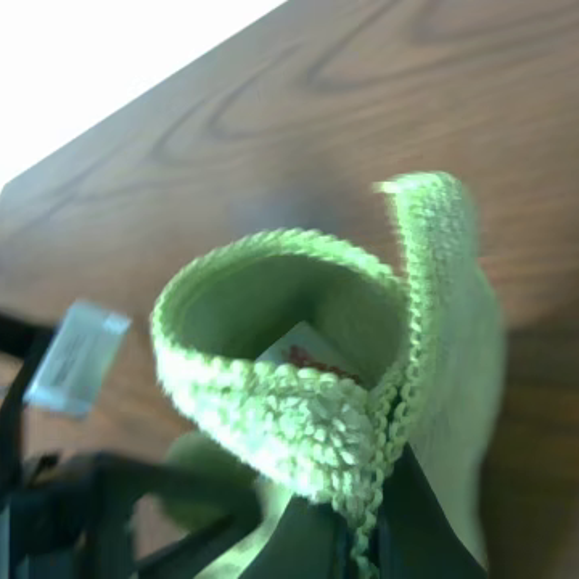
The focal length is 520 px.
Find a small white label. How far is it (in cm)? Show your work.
Position in the image: (92, 328)
Endpoints: (54, 411), (102, 308)
Span in pixels = √((102 - 54)² + (411 - 308)²) = 114 px
Real span ≈ 4.2 cm
Distance = focal length × real span / span in pixels = 520 × 4.2 / 114 = 19.2 cm
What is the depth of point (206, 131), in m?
0.432
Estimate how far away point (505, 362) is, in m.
0.202
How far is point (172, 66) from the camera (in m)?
0.527
